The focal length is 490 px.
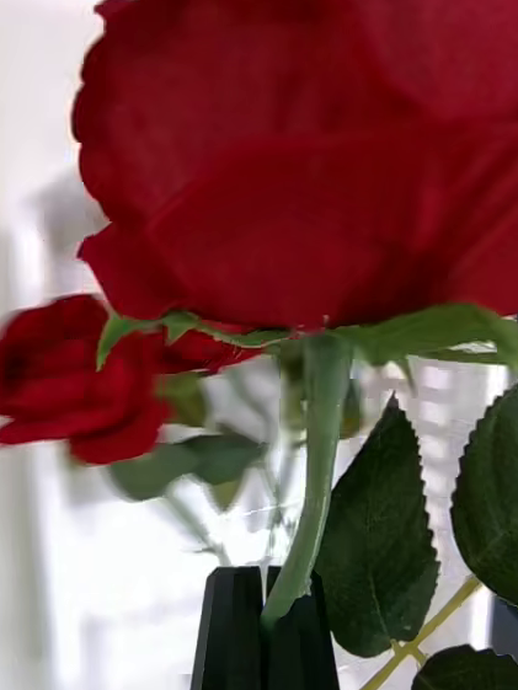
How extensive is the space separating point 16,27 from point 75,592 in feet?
1.159

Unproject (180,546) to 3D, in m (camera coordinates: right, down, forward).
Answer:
(-0.057, 0.147, 0.351)

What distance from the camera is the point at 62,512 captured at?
0.314m

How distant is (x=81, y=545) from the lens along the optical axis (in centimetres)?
32.4

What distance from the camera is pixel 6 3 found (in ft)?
0.870

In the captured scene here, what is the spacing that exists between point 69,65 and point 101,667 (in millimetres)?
401

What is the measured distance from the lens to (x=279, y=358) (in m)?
0.363

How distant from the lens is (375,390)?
39.5 centimetres

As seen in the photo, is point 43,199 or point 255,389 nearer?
point 43,199

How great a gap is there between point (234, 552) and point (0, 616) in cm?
16.0

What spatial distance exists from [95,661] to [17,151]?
1.128 feet

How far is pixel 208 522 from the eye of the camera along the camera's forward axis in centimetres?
35.6

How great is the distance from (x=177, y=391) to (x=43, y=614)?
0.175 meters

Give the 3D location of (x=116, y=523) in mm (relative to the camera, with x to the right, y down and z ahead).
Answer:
(-98, 123, 331)

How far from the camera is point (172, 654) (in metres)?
0.362

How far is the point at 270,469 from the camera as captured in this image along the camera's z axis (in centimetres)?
36.8

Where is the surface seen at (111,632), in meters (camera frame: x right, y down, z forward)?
(-0.105, 0.205, 0.341)

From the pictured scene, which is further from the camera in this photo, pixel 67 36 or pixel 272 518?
pixel 272 518

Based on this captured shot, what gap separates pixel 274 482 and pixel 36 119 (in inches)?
11.53

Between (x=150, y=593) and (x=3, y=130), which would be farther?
(x=150, y=593)

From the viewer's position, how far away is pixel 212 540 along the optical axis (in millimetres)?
359
